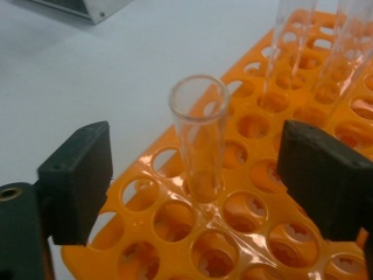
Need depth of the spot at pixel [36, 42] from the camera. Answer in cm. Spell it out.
thirty-four centimetres
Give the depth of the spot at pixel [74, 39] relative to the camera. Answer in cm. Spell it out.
thirty-three centimetres
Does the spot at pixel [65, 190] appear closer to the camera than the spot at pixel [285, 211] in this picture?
yep
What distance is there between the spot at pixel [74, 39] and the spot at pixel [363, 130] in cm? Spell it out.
thirty-four centimetres
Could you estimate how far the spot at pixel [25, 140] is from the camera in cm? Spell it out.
twenty-three centimetres
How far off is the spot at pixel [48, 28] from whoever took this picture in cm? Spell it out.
thirty-six centimetres
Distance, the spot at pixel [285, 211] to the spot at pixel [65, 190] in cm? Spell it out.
nine centimetres
